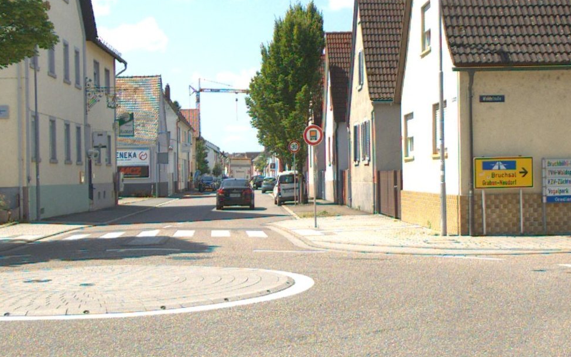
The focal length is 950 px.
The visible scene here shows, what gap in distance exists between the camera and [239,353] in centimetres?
795

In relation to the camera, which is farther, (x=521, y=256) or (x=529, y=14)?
(x=529, y=14)

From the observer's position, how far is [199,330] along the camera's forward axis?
9097 millimetres

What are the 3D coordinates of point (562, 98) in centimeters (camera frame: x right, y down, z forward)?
(652, -181, 2219)

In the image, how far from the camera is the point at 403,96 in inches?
1164

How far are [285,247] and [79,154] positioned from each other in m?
25.8

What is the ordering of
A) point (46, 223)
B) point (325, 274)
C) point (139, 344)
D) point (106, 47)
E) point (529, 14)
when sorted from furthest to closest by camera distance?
point (106, 47)
point (46, 223)
point (529, 14)
point (325, 274)
point (139, 344)

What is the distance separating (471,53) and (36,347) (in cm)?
1564

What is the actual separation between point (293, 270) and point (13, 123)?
74.7 feet

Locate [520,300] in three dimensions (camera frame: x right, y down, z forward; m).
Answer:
(2.69, 1.34, 10.82)

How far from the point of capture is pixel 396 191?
31778 millimetres

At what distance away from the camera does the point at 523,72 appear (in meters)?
22.2

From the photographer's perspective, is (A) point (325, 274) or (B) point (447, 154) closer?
(A) point (325, 274)

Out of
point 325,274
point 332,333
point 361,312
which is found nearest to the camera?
point 332,333

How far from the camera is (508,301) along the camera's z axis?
10913 mm

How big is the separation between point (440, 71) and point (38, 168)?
57.0 feet

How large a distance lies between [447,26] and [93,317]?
14.8m

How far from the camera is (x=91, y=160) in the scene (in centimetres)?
4683

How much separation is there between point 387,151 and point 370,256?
1840cm

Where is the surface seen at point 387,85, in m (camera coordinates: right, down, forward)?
(3.92, -3.40, 36.17)

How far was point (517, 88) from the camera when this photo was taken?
22168 mm

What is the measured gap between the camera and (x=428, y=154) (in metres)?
25.8
